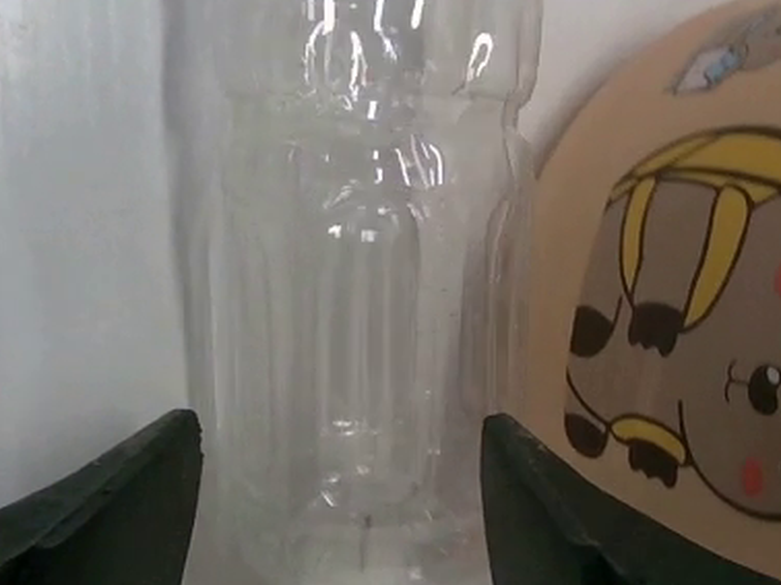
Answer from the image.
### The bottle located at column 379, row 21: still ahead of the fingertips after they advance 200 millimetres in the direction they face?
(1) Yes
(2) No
(2) No

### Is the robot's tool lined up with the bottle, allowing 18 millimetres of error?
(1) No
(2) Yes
(1) No

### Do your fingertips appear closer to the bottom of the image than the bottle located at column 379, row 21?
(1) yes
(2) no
(1) yes

